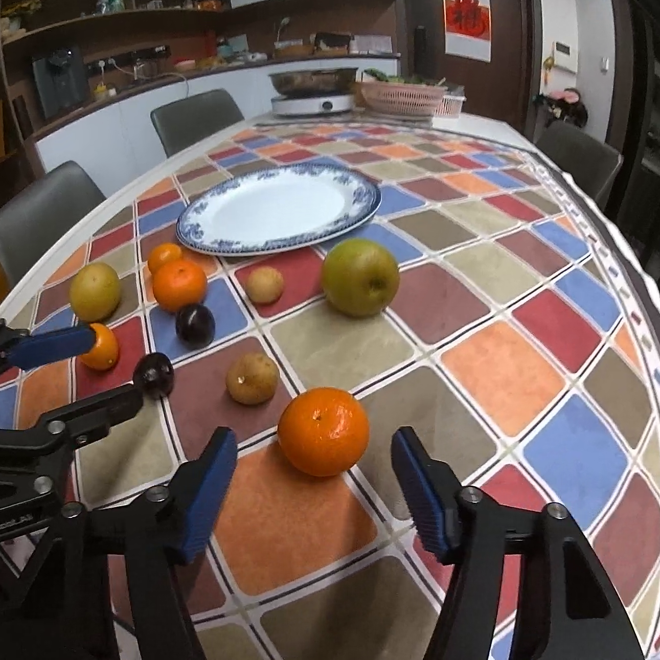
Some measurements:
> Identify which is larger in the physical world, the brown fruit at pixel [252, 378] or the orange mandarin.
The orange mandarin
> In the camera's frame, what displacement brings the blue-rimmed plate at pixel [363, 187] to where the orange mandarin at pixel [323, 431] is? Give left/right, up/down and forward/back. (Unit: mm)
50 millimeters to the left, then 207 millimeters down, then 186 millimeters back
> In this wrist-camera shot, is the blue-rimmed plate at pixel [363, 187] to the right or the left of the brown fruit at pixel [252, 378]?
Right
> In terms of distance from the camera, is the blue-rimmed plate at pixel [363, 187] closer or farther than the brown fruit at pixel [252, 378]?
Farther
